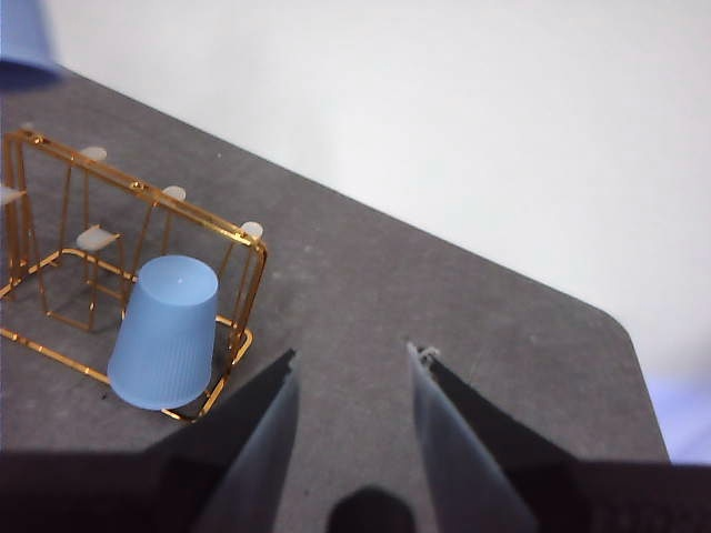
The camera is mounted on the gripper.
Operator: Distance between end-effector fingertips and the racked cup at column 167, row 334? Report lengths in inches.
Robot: 10.7
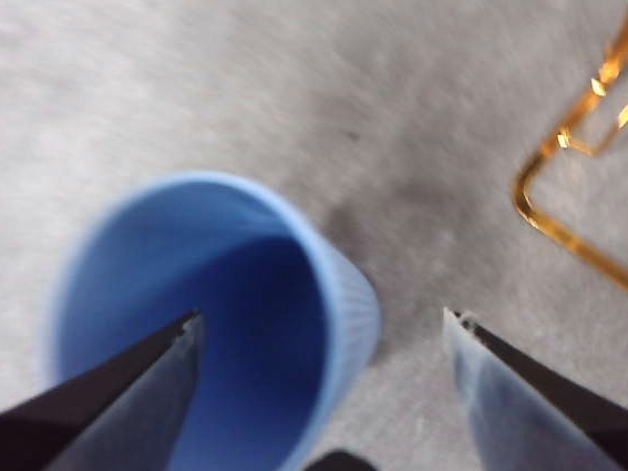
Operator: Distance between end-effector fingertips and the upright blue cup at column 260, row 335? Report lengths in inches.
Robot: 3.7
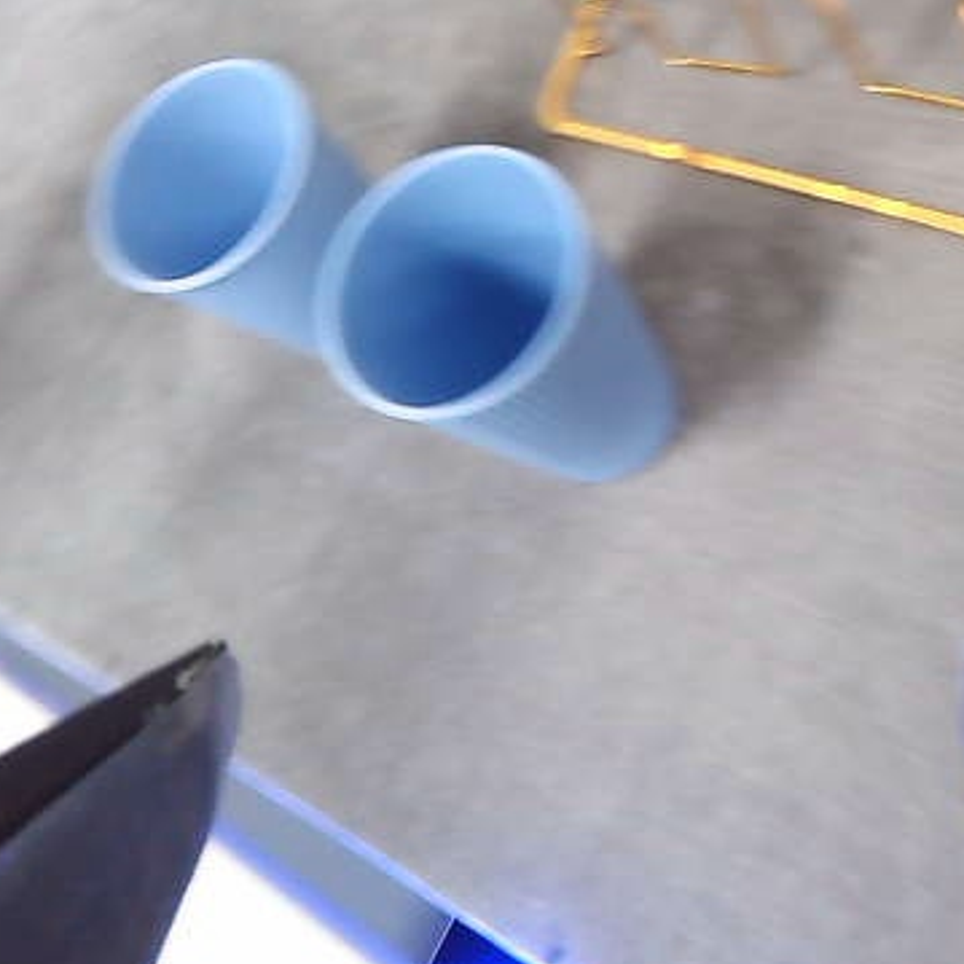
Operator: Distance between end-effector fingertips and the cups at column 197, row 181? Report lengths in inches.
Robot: 14.0
